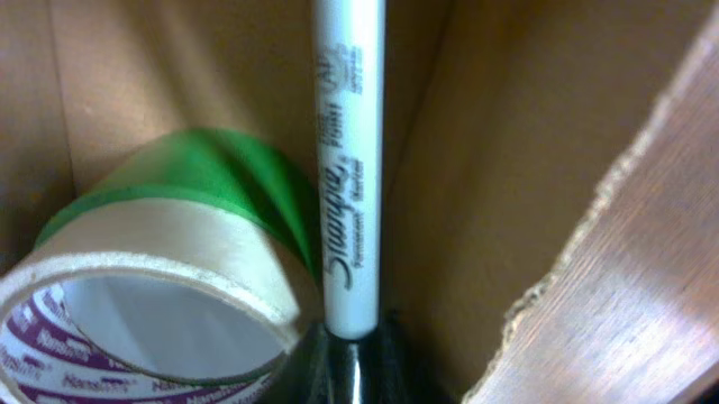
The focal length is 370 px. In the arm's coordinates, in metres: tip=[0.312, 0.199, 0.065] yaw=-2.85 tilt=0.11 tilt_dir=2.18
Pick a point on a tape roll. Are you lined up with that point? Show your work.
Tape roll: at (178, 253)
Where the gripper would land: (355, 334)
Gap right in the picture ≈ -0.044 m
Gap up in the picture ≈ 0.021 m
Picture right, in the arm's axes = (cos(yaw), sin(yaw)) = (cos(-2.85), sin(-2.85)) = (-0.958, -0.287)
Picture up, in the arm's axes = (-sin(yaw), cos(yaw)) = (0.287, -0.958)
Move = gap right × picture right + gap up × picture up = -0.044 × (-0.958, -0.287) + 0.021 × (0.287, -0.958) = (0.048, -0.007) m
Goal = tip + move = (0.312, 0.199) + (0.048, -0.007) = (0.360, 0.192) m
Length of the move = √(0.048² + (-0.007)²) = 0.049 m
Lined up (within 0.02 m)? 0.049 ≥ 0.02, so no
